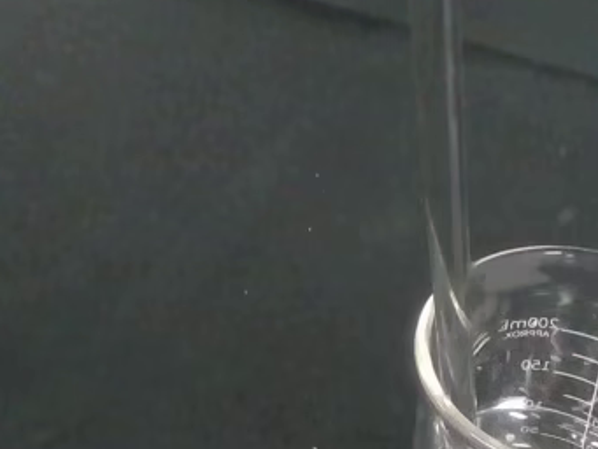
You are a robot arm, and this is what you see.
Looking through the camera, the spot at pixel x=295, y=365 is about 372 millimetres away.
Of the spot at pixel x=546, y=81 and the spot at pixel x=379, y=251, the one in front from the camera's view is the spot at pixel x=379, y=251.
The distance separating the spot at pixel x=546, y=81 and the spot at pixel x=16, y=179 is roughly 238 millimetres.
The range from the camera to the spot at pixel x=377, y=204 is 433 millimetres.
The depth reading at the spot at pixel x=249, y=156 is 458 millimetres.
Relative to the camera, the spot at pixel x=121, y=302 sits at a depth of 397 millimetres.
